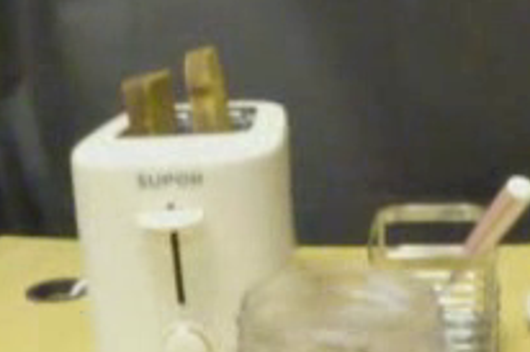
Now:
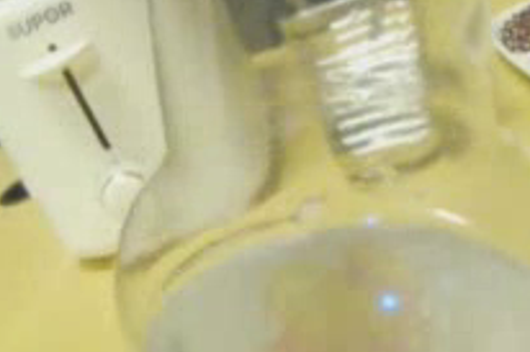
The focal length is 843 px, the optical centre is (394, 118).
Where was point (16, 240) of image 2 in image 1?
[44, 335]
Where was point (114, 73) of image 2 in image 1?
[214, 247]
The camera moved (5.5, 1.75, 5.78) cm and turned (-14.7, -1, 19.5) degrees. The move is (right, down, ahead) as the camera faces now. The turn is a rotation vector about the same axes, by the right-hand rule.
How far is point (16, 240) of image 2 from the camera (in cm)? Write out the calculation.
Match in image 1: (44, 335)
Lens distortion: too large to triangulate
Depth ≈ 49.6 cm
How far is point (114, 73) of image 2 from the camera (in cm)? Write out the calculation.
Match in image 1: (214, 247)
Lens distortion: too large to triangulate
Depth ≈ 38.0 cm
